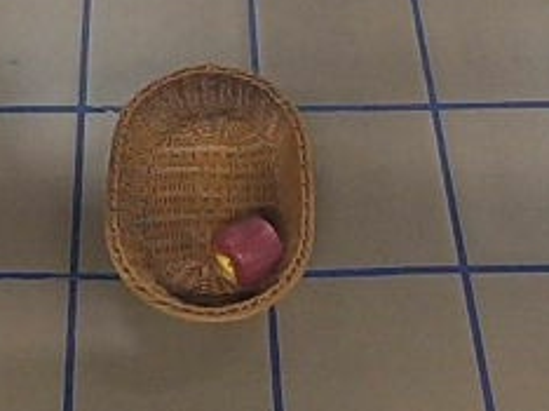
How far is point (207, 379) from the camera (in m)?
1.00
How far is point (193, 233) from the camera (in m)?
1.07
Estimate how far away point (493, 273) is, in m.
1.06
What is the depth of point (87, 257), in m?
1.08
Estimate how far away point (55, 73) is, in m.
1.21
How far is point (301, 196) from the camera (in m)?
1.04
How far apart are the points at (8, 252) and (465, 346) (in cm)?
56.5
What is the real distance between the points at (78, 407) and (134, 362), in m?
0.08
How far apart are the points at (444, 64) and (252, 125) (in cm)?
29.9
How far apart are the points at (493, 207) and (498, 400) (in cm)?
24.7
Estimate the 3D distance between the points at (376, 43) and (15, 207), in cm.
55.9
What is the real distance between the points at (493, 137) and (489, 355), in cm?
30.2
